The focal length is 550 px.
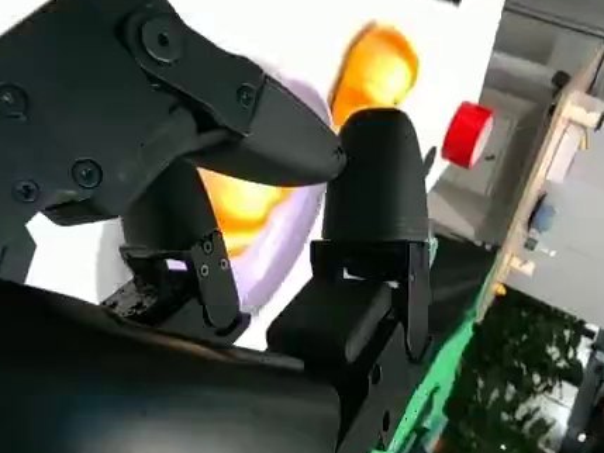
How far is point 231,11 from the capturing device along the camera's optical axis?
0.308 m

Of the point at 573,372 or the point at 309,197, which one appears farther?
the point at 573,372

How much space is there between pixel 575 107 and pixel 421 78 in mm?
1695

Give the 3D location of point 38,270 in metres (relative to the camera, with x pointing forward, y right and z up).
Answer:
(0.267, -0.122, -0.021)

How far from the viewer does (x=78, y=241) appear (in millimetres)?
280

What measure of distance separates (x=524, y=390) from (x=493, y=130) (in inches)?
119.78

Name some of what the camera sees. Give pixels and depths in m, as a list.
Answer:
- red emergency-stop button (468,135): 0.802 m

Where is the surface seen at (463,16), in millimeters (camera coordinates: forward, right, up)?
(651, 191, 248)

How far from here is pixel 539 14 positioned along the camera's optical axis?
7.246ft

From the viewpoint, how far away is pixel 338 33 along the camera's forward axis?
0.416 metres

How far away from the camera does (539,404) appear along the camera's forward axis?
4.623 m

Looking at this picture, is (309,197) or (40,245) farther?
(309,197)

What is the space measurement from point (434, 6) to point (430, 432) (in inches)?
50.23

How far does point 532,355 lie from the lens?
4.370 m

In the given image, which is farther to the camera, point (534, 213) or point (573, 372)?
point (573, 372)

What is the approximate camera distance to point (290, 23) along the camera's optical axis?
0.360 m

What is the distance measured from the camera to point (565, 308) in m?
2.595

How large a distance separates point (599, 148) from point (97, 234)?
7.631 feet
